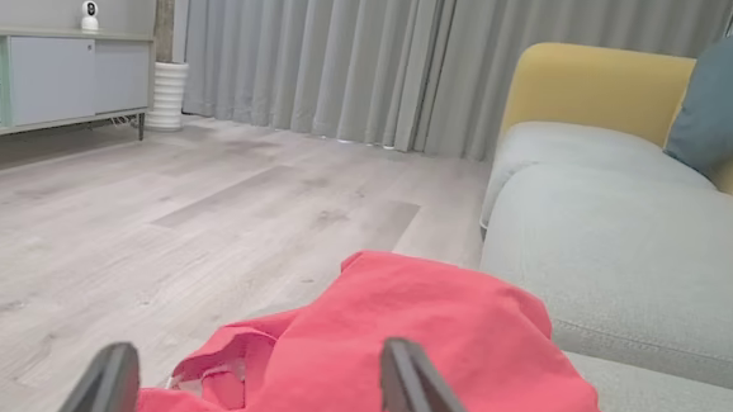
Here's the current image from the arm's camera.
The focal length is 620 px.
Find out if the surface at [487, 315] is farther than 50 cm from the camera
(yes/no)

no

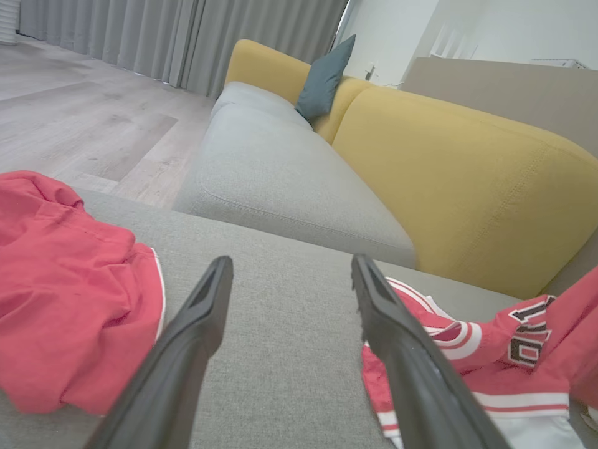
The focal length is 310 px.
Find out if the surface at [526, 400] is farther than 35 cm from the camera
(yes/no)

no

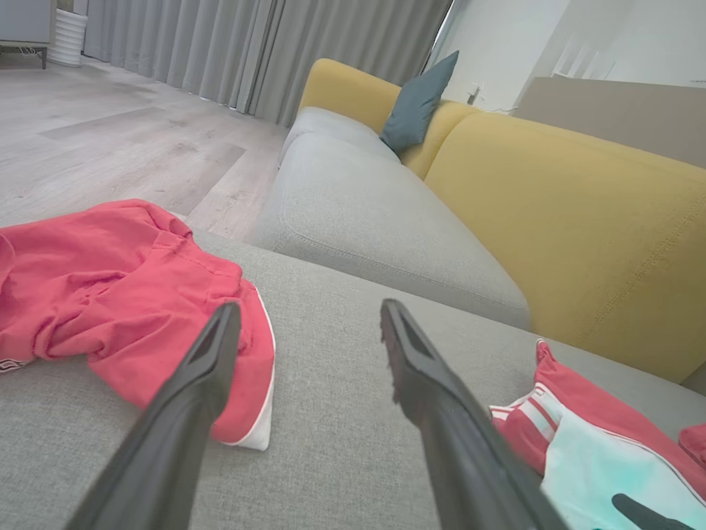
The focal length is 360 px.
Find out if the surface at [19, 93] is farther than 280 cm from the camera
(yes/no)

no

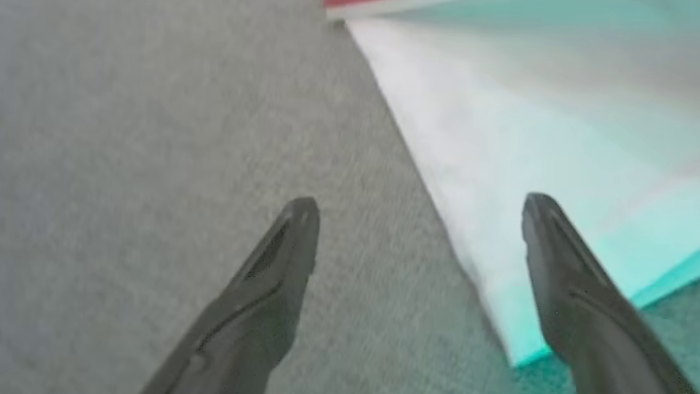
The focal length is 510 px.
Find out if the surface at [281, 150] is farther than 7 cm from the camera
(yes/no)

yes

